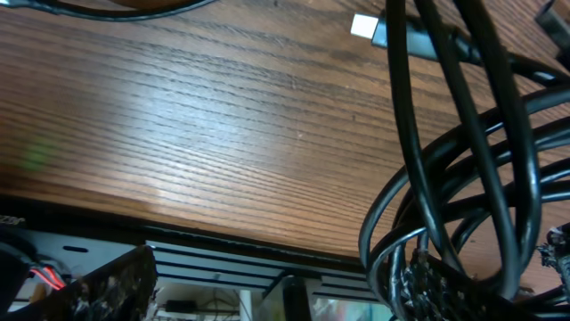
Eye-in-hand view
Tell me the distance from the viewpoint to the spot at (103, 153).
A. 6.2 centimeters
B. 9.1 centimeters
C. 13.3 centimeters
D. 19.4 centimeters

D

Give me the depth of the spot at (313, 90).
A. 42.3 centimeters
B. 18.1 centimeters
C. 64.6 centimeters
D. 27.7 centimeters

B

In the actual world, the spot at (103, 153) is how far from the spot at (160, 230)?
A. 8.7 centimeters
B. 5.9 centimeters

A

